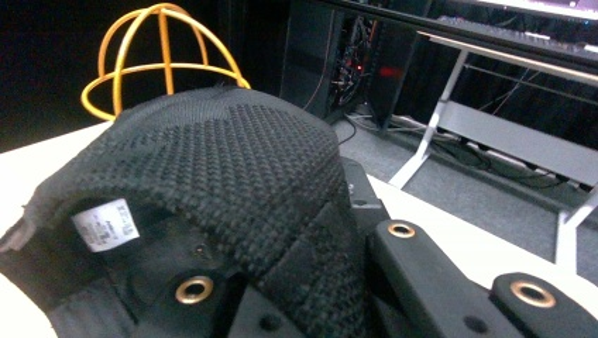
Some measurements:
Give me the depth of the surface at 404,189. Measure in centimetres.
Depth: 156.3 centimetres.
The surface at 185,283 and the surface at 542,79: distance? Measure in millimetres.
Somewhere around 1873 millimetres.
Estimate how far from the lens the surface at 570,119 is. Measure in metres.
I'd estimate 1.443 metres.
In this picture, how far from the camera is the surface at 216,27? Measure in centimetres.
The depth is 148.3 centimetres.
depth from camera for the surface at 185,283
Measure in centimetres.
The depth is 6.2 centimetres.
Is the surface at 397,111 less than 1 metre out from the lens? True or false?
False.
